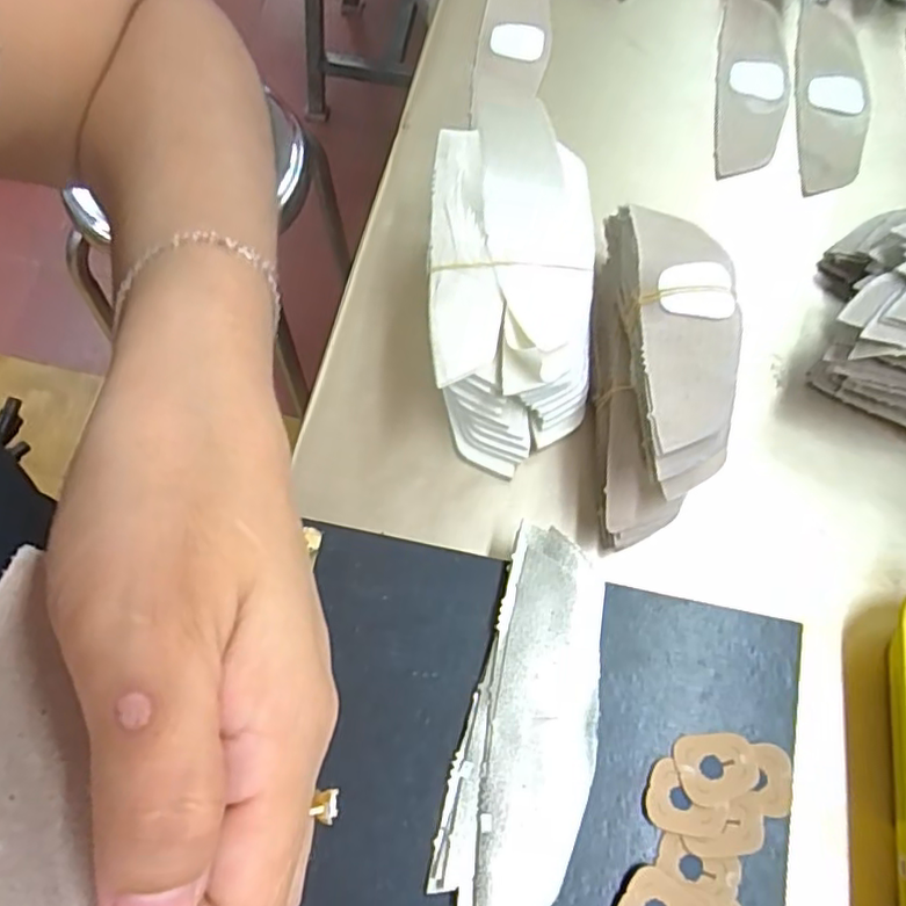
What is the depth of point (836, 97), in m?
0.510
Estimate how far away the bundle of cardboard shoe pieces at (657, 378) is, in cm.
40.1
